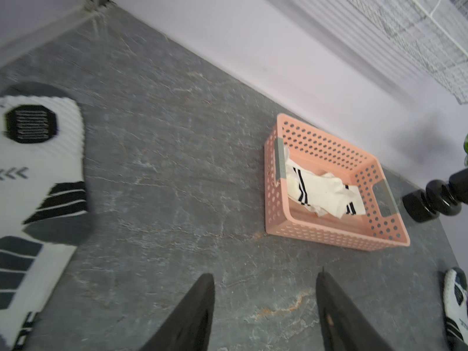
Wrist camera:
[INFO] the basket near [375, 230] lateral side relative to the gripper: Right.
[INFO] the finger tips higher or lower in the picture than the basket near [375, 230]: Lower.
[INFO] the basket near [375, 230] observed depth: 446 millimeters.
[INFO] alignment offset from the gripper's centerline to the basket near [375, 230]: Right 257 millimeters and down 223 millimeters.
